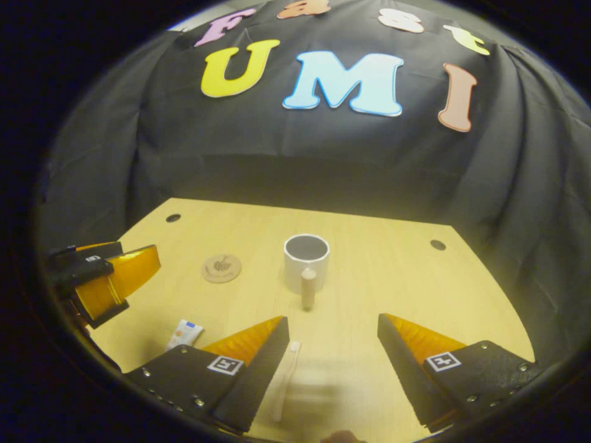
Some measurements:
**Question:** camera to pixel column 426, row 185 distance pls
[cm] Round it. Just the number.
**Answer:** 54

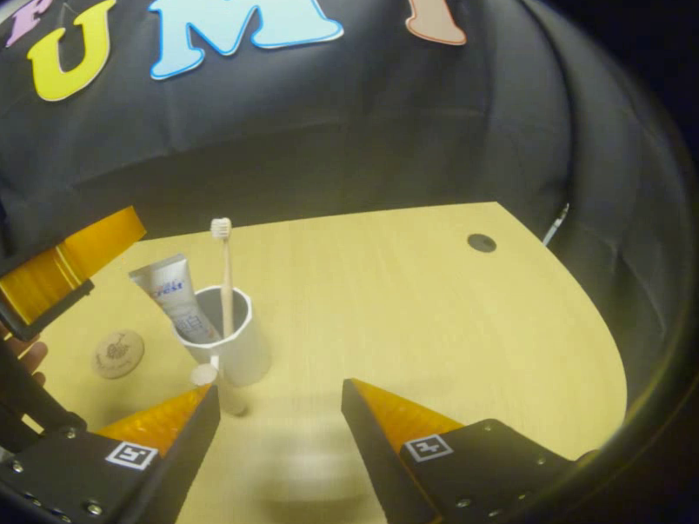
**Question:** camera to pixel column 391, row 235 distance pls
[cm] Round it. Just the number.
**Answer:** 48

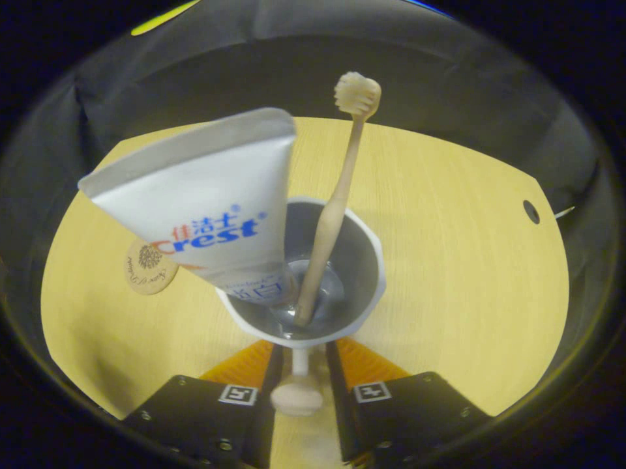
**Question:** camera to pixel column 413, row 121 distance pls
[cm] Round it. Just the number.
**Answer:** 29

